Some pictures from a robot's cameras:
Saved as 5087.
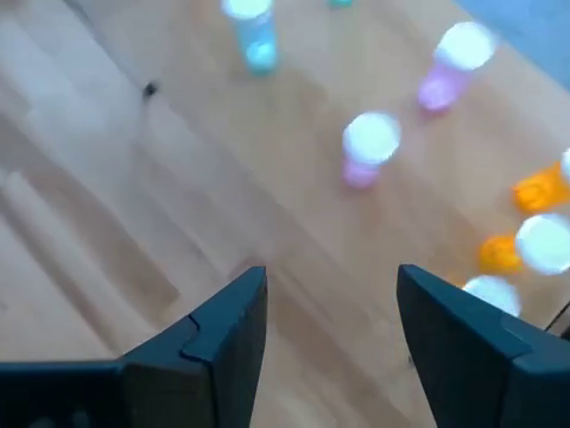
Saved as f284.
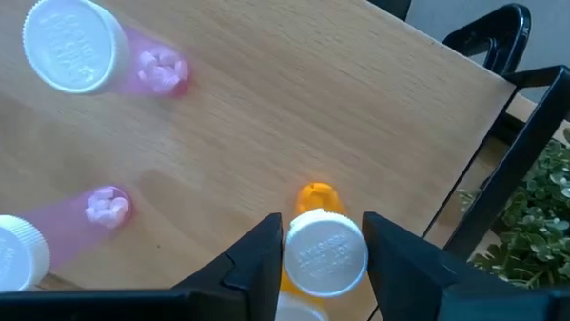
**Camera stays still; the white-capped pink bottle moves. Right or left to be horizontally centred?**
right

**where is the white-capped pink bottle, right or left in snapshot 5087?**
right

